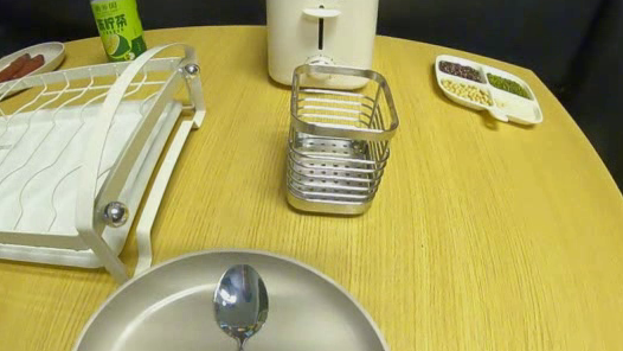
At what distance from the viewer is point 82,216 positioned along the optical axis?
0.593 ft

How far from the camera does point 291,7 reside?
0.379 metres

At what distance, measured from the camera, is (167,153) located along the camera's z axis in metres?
0.330

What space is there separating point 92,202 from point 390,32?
28.47 inches

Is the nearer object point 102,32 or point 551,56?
point 102,32

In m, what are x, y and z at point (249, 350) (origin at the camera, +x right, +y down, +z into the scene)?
(-0.036, 0.119, 0.208)

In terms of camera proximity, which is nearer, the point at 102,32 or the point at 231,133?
the point at 231,133

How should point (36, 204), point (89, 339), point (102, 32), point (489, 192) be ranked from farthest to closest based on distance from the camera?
point (102, 32) → point (489, 192) → point (36, 204) → point (89, 339)

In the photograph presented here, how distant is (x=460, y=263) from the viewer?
11.00 inches

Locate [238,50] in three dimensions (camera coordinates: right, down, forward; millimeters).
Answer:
(-101, -223, 557)

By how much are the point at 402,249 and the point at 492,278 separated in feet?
0.253

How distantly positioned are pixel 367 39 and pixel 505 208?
0.248 m

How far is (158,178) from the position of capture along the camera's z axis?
30.1cm

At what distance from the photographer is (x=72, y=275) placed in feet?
0.818

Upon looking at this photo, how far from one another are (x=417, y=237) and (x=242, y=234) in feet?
0.454

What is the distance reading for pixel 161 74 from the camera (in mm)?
496

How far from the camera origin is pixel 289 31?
400 mm

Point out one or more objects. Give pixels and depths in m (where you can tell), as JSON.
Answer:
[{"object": "white dish rack", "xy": [21, 160], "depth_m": 0.340}, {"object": "wire basket", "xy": [339, 138]}, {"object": "green bottle", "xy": [116, 11], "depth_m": 0.419}, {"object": "round wooden table", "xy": [519, 304], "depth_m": 0.251}, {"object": "white toaster", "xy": [322, 21], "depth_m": 0.386}, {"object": "divided snack tray", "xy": [489, 89], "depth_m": 0.481}]
